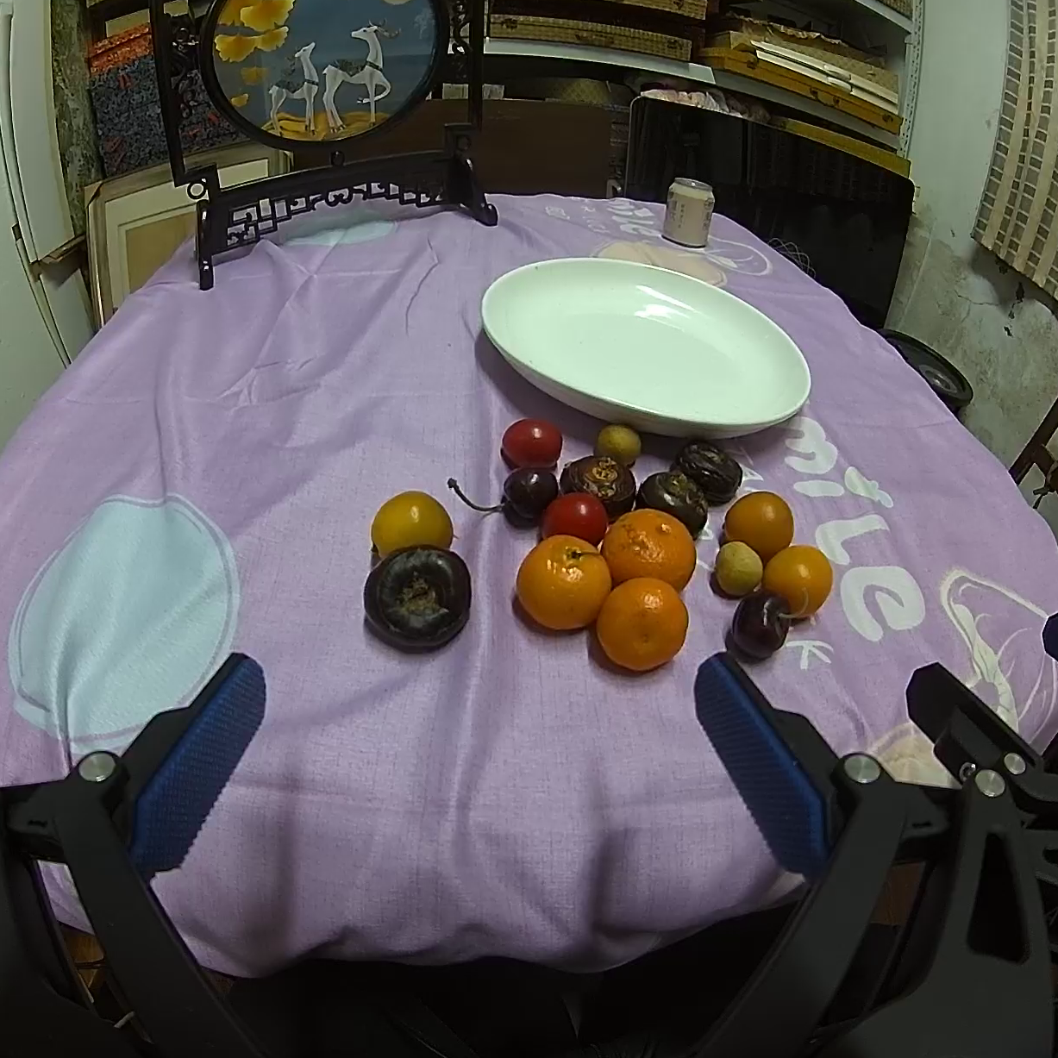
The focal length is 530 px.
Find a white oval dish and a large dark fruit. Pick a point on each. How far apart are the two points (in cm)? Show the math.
White oval dish: pixel (652, 348), depth: about 39.2 cm
Large dark fruit: pixel (417, 597), depth: about 21.3 cm
Difference in the image plane: about 22.9 cm
Depth difference = 39.2 - 21.3 = 17.9 cm
Total distance = sqrt(difference in the image plane^2 + depth difference^2) = sqrt(22.9^2 + 17.9^2) = 29.1 cm
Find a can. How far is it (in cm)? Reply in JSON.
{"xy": [691, 204], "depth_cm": 57.7}
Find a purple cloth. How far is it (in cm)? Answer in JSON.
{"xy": [499, 792], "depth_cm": 17.0}
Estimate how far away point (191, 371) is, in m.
0.373
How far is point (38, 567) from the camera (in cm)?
23.3
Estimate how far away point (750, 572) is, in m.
0.230
